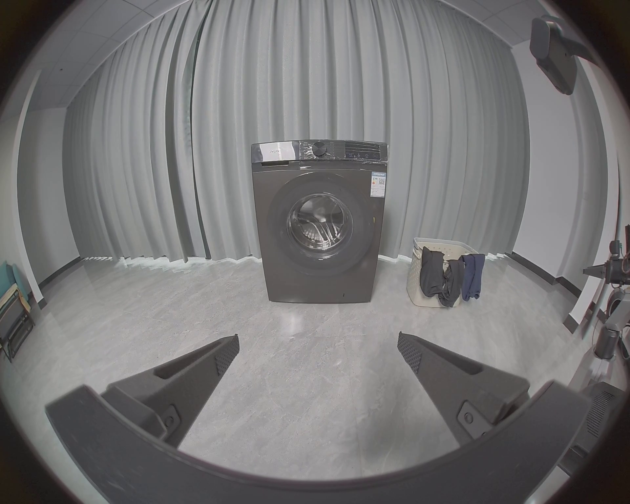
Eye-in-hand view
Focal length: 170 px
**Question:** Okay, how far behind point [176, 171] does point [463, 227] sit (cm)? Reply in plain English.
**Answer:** 25.4 centimetres more distance.

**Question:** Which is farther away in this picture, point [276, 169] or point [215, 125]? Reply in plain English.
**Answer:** Looks like point [215, 125].

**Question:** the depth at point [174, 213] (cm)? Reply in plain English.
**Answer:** Maybe 112.4 centimetres.

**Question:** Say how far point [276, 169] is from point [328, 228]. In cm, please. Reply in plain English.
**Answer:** approx 34.9 centimetres

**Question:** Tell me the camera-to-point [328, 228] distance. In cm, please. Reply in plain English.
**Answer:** Somewhere near 79.2 centimetres.

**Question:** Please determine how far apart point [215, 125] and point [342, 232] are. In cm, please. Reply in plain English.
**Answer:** Somewhere around 127.4 centimetres.

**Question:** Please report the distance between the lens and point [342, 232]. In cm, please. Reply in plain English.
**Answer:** 77.7 centimetres, roughly.

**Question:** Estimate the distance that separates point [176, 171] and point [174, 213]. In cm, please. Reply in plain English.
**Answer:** Roughly 34.6 centimetres in a straight line.

